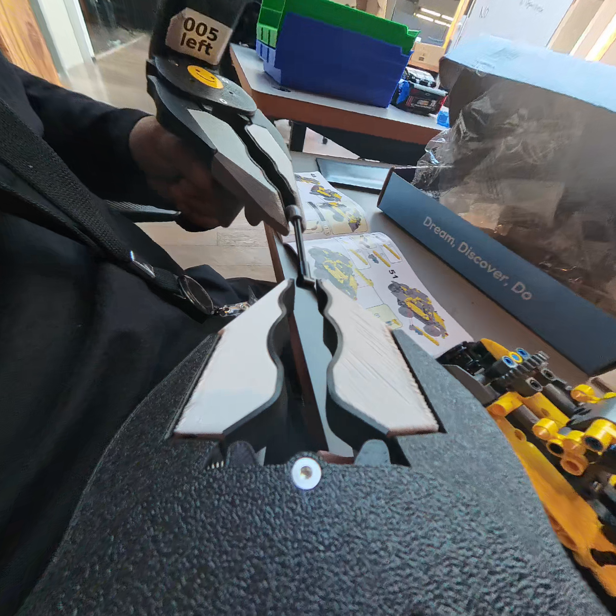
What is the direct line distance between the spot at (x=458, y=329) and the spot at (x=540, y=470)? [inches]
Around 5.4 in.

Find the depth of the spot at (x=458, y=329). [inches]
Around 10.0 in.

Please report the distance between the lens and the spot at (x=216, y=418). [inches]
Around 2.6 in.

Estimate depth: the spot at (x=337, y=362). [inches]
Around 3.3 in.

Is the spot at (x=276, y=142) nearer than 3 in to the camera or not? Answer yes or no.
No.

